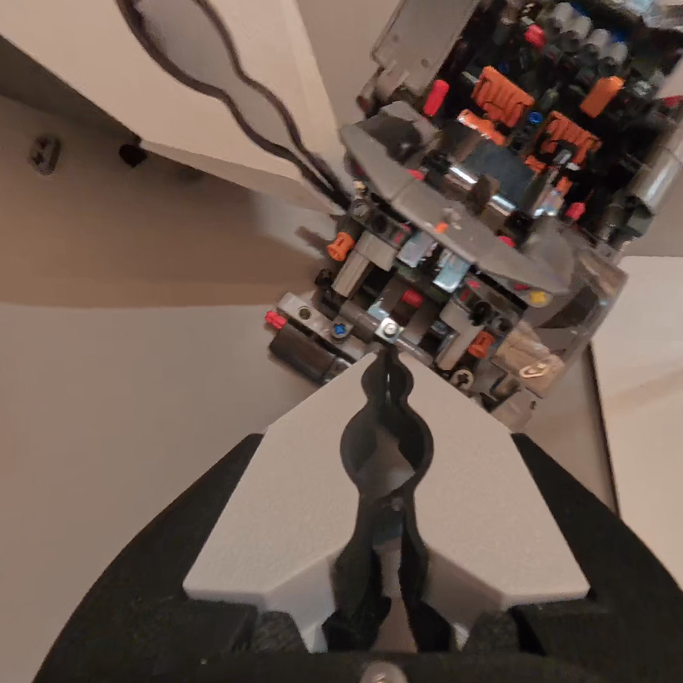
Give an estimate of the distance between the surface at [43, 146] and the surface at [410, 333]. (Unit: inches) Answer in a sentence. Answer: The straight-line distance between the surface at [43, 146] and the surface at [410, 333] is 6.5 inches.
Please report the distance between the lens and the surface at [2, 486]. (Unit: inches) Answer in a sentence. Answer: As far as I can tell, the surface at [2, 486] is 6.1 inches from the camera.
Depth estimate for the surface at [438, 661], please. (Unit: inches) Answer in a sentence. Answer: From the viewpoint of this photo, the surface at [438, 661] is 1.8 inches away.
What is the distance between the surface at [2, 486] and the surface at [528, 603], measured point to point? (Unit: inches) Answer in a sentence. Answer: The 3D distance between the surface at [2, 486] and the surface at [528, 603] comes to 6.9 inches.
